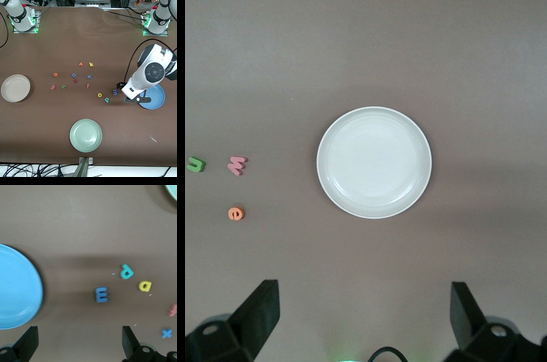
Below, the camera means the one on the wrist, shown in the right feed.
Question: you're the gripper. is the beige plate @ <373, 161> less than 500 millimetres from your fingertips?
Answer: yes

